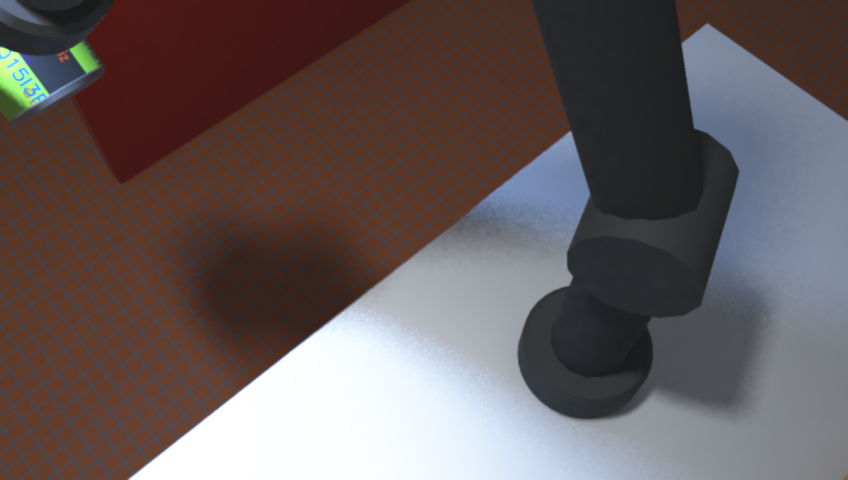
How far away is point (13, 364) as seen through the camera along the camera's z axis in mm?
1343

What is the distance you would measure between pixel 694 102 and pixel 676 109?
408 mm

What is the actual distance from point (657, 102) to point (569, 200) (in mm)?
335

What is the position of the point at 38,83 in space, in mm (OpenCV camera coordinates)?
(-250, -101, 527)

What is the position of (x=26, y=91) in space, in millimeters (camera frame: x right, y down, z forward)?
(-258, -96, 528)

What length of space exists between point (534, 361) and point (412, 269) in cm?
12.6

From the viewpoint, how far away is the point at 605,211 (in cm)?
39.5

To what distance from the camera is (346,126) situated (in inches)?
63.24

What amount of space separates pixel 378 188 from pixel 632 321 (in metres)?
1.09

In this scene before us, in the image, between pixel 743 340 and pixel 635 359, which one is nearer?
pixel 635 359

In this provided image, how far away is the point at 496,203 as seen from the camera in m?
0.66

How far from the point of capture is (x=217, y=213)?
149.8cm

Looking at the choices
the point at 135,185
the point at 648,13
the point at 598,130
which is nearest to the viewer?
the point at 648,13

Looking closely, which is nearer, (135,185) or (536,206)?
(536,206)

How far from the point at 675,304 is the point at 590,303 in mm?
71

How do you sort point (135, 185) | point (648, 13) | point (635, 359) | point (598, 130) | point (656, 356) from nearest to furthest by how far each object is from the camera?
1. point (648, 13)
2. point (598, 130)
3. point (635, 359)
4. point (656, 356)
5. point (135, 185)

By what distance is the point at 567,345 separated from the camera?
0.53 metres

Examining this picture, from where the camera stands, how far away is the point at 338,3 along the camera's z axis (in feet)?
5.28

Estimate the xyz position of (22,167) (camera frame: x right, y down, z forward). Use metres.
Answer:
(-0.757, -0.137, 1.535)

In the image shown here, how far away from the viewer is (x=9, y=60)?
52.1 centimetres

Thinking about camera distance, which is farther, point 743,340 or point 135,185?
point 135,185

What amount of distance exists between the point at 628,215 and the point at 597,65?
0.09m

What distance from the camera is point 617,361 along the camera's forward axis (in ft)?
1.76
